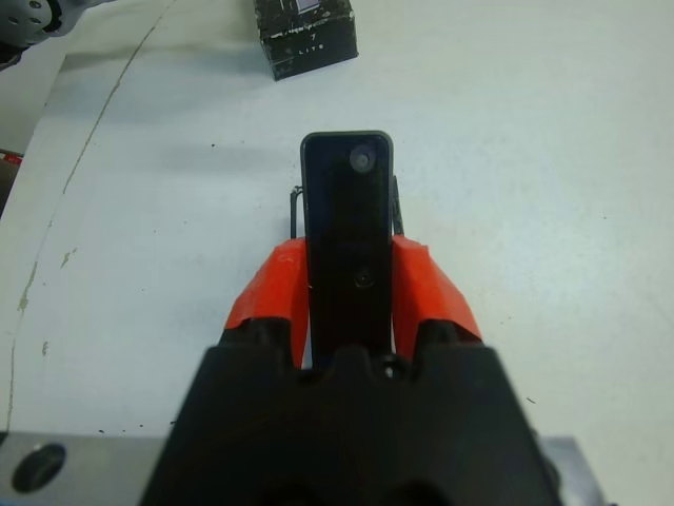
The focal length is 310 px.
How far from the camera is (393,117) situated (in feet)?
0.57

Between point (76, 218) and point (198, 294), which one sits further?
point (76, 218)

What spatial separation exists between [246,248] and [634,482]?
0.608ft

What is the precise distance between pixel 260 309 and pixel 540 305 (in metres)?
0.12

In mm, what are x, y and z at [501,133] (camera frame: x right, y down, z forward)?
(80, -72, 161)

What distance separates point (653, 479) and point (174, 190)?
0.25 m

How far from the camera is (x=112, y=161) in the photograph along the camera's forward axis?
190 mm

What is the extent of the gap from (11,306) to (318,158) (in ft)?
0.64

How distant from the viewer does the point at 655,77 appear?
0.525 ft

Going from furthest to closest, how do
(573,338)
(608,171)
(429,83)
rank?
1. (429,83)
2. (608,171)
3. (573,338)

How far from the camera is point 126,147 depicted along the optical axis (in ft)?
0.63

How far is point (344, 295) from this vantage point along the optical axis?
0.11 metres

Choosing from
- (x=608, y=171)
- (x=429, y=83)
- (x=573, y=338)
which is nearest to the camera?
(x=573, y=338)

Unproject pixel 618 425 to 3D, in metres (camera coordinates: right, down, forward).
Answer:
(0.102, 0.057, 0.116)

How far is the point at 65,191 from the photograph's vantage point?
0.614ft

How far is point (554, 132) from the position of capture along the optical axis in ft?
0.52

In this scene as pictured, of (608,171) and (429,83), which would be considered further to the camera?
(429,83)

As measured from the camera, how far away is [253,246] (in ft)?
0.52

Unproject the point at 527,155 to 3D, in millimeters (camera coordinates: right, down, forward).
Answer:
(89, -58, 155)

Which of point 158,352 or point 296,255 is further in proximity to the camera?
point 158,352

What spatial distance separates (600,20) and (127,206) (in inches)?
11.57

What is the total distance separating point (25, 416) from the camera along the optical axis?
0.15 meters

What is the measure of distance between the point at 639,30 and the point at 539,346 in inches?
7.74
